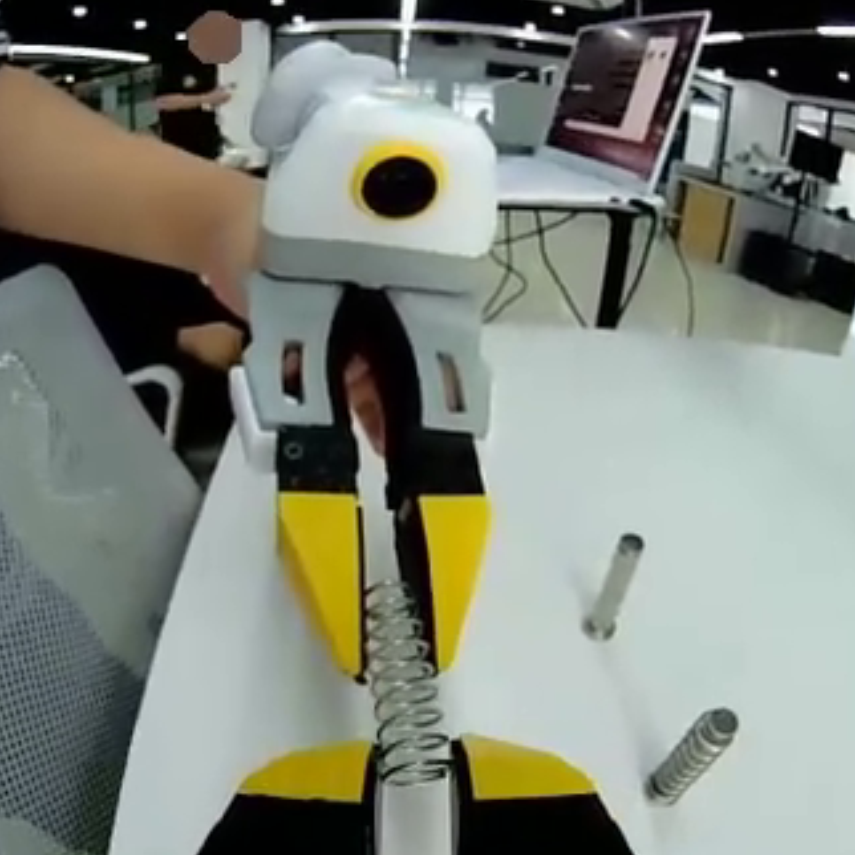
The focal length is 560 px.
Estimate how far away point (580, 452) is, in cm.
38.5
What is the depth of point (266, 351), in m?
0.165
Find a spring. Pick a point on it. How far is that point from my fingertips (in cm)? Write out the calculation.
Where the fingertips would meet: at (413, 756), depth ~ 12.5 cm
Spring: at (412, 747), depth ~ 12.0 cm
Ahead = object depth - fingertip depth = 12.0 - 12.5 = -0.5 cm
Right of the fingertips ~ 0.0 cm
Down from the fingertips ~ -0.5 cm
Total distance = sqrt(ahead**2 + right**2 + down**2) = sqrt((-0.5)**2 + 0.0**2 + (-0.5)**2) = 0.7 cm
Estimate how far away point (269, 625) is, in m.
0.262
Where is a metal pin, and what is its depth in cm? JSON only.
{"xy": [712, 731], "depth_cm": 15.1}
